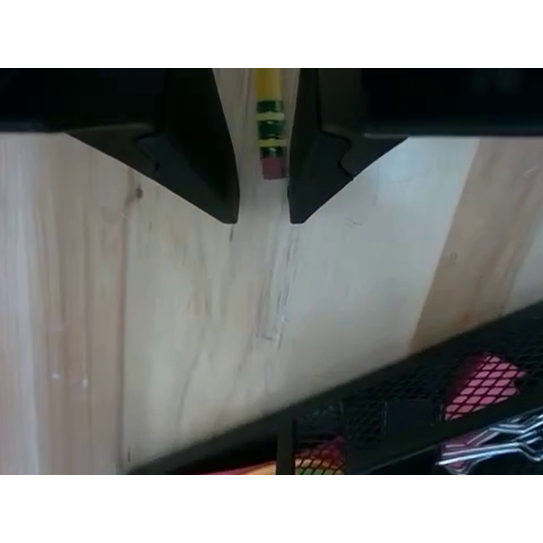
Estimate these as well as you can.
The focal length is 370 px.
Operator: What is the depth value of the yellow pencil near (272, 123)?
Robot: 0.102 meters from the camera.
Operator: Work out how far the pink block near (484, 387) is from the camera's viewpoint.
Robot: 0.111 meters from the camera.
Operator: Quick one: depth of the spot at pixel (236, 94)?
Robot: About 0.102 meters.
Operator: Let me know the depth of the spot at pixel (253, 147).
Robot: Approximately 0.107 meters.
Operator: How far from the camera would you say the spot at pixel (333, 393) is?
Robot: Its depth is about 0.136 meters.
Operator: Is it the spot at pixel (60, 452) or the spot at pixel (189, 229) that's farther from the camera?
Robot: The spot at pixel (60, 452) is the more distant one.
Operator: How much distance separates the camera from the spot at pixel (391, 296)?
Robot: The depth is 0.126 meters.
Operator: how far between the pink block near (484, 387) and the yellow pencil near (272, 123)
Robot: My estimate is 0.103 meters.
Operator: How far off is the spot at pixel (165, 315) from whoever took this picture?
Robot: The camera is 0.125 meters from the spot at pixel (165, 315).
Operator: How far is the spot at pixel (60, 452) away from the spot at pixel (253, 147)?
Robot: It comes to 0.134 meters.
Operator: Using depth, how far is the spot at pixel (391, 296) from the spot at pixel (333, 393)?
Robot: Just about 0.043 meters.
